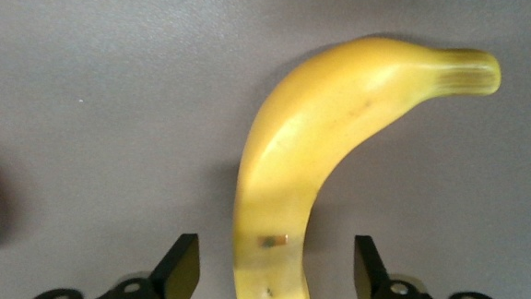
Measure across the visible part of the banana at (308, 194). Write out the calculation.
Physical size ≈ 13.0 cm
Edges: (236, 294), (417, 45)
Size in pixels = √((417 - 236)² + (294 - 45)²) = 308 px
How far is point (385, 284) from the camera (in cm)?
11.5
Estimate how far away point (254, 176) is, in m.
0.137
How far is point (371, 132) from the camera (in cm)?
13.8
